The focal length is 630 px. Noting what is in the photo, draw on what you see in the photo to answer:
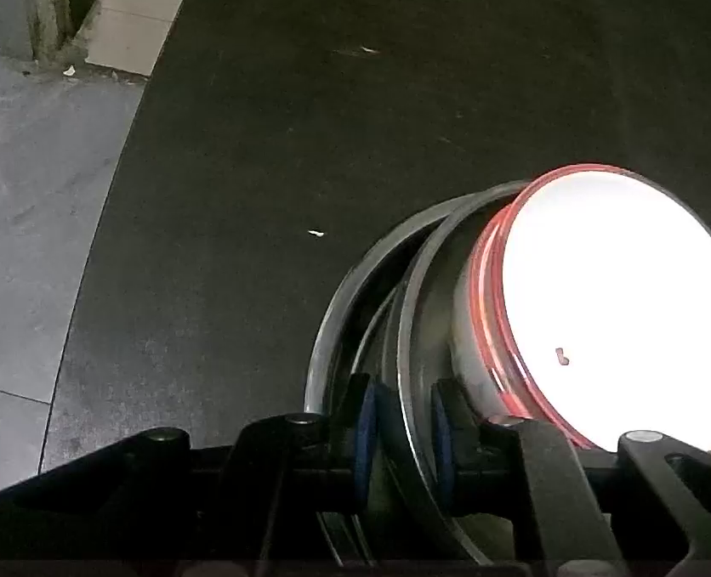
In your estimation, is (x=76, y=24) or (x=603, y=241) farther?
(x=76, y=24)

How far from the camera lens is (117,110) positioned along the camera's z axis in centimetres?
105.7

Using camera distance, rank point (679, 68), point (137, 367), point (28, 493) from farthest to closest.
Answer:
point (679, 68) > point (137, 367) > point (28, 493)

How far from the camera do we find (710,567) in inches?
2.12

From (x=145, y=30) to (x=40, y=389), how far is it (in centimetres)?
70.0

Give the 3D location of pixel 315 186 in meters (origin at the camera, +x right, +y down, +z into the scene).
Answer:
(-0.015, -0.037, 0.228)

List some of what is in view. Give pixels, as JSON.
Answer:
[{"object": "steel bowl", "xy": [425, 326]}]

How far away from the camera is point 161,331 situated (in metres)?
0.192

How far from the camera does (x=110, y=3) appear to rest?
3.651 ft

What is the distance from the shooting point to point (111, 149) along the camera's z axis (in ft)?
3.370

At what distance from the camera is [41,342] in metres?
0.878

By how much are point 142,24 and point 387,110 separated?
1.062 m

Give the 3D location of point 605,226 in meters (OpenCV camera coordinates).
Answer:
(0.057, -0.014, 0.137)

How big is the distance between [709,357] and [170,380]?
0.491 feet

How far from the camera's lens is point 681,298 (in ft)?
0.450

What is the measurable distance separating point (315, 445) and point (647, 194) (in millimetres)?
98

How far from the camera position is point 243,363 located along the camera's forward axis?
7.73 inches

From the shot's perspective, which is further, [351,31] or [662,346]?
[351,31]
